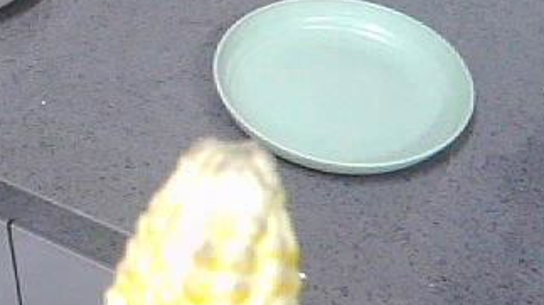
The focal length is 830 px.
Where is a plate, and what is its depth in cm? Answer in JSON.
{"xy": [342, 83], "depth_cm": 67.4}
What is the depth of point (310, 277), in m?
0.55
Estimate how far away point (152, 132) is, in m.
0.64
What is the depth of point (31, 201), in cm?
60.2
